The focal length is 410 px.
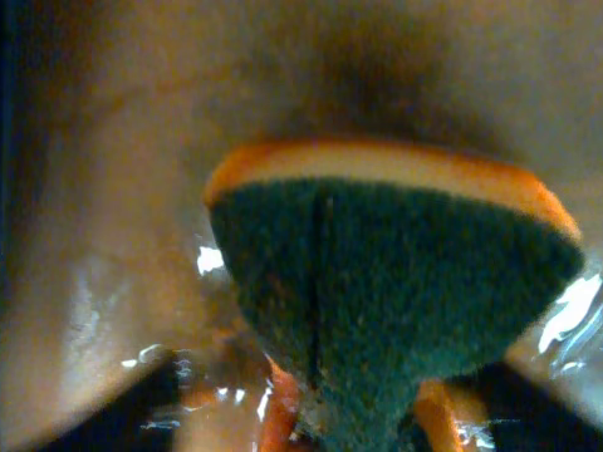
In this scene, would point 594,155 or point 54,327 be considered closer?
point 594,155

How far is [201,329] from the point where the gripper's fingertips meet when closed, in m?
0.031

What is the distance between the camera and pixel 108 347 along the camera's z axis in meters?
0.102

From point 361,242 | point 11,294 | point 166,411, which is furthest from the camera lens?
point 11,294

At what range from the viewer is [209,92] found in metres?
0.080

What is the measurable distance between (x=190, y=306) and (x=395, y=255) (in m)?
0.056

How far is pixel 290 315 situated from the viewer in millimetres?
65

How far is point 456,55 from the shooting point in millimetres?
71

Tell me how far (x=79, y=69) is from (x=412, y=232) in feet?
0.229

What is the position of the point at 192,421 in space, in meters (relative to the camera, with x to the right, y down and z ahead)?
(-0.027, 0.049, 0.103)

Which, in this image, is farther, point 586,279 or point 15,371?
point 15,371

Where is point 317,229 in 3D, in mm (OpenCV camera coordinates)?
(2, 0, 59)

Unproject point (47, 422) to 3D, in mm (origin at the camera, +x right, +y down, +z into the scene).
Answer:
(-67, 52, 112)

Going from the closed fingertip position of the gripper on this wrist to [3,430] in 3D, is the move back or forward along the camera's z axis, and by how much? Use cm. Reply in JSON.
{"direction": "forward", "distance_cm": 1.9}

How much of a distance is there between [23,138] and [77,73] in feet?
0.060

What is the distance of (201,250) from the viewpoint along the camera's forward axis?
0.091 m

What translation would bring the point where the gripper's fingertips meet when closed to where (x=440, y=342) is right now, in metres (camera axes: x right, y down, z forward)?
(0.016, -0.015, -0.031)

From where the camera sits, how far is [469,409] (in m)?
0.084

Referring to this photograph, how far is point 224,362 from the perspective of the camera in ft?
0.325

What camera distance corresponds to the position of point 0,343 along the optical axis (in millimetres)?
104

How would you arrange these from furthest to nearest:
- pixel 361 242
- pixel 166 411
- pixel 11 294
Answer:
pixel 11 294 > pixel 166 411 > pixel 361 242

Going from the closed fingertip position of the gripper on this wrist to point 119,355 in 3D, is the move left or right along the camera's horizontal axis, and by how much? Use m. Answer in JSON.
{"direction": "left", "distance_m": 0.051}

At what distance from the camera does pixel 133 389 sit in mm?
75

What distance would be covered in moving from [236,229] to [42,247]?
2.29 inches

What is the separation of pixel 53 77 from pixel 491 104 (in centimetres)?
8.4

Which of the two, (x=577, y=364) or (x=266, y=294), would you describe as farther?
(x=577, y=364)
